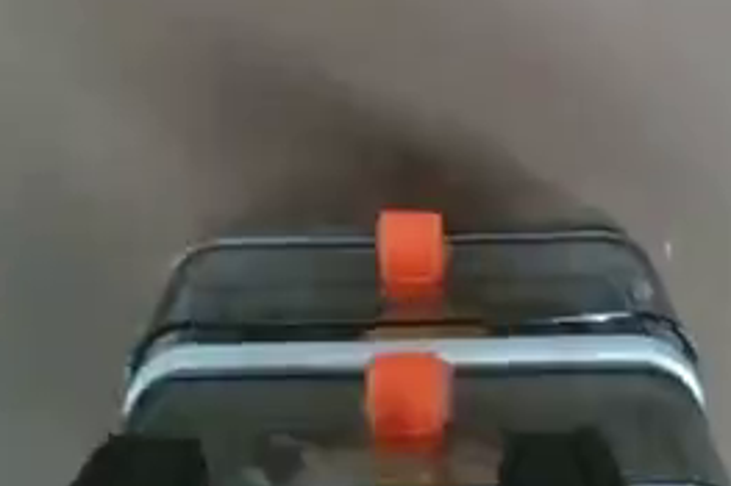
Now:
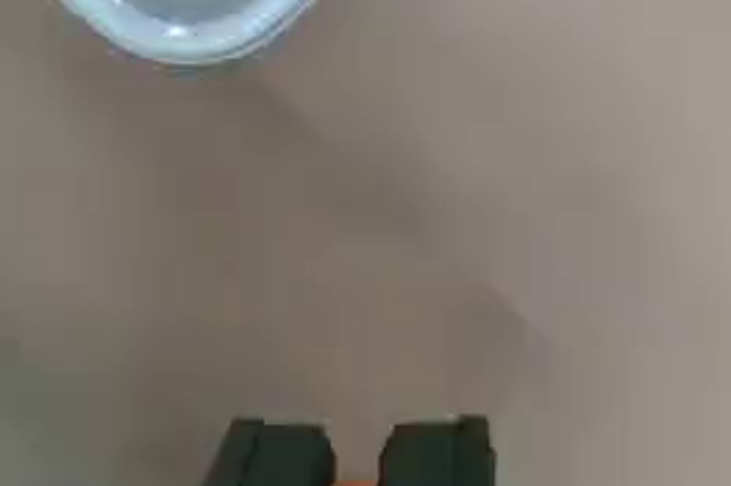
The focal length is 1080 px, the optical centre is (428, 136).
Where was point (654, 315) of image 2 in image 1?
out of view
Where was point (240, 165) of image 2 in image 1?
out of view
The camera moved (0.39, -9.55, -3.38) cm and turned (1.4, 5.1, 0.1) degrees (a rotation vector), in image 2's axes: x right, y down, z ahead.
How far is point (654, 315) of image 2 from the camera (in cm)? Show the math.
In image 1: out of view, so can't triangulate
Depth by eye ≈ 29.7 cm
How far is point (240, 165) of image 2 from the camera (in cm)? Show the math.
In image 1: out of view, so can't triangulate
Depth by eye ≈ 27.0 cm
